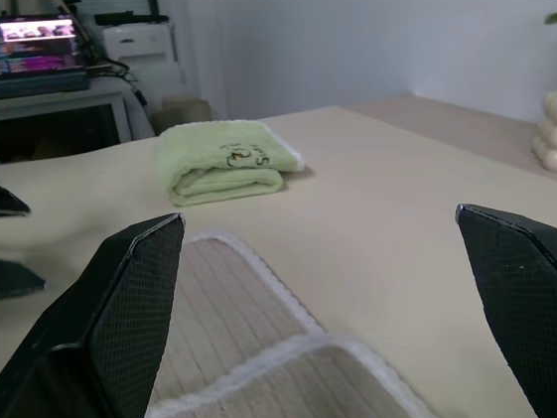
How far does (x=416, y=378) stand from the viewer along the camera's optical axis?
0.210 metres

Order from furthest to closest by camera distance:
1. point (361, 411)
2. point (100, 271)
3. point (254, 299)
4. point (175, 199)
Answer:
1. point (175, 199)
2. point (254, 299)
3. point (361, 411)
4. point (100, 271)

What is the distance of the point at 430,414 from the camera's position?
0.632 feet

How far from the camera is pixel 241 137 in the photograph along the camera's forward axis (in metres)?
0.469

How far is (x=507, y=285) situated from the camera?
7.9 centimetres

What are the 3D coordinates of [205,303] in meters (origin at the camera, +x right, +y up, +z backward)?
(-0.050, -0.065, -0.273)

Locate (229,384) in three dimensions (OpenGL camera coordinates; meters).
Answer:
(-0.026, -0.095, -0.215)

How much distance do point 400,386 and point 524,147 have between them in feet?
1.491

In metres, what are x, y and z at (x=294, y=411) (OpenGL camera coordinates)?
(0.008, -0.101, -0.197)

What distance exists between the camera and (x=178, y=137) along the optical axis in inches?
17.92

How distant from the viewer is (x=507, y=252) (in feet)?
0.257

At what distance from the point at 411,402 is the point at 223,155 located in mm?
294

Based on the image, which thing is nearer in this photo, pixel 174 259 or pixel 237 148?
pixel 174 259

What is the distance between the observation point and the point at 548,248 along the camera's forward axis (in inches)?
2.70

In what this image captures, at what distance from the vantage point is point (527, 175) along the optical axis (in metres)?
0.445

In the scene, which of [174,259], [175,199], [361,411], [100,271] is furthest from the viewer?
[175,199]

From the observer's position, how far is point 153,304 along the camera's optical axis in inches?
3.14

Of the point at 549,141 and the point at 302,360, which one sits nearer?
the point at 302,360

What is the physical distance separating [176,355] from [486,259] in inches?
7.82

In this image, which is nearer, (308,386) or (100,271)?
(100,271)

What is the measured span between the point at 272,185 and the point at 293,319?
20.4cm

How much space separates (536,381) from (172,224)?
8.1cm

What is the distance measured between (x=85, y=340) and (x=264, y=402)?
0.555ft
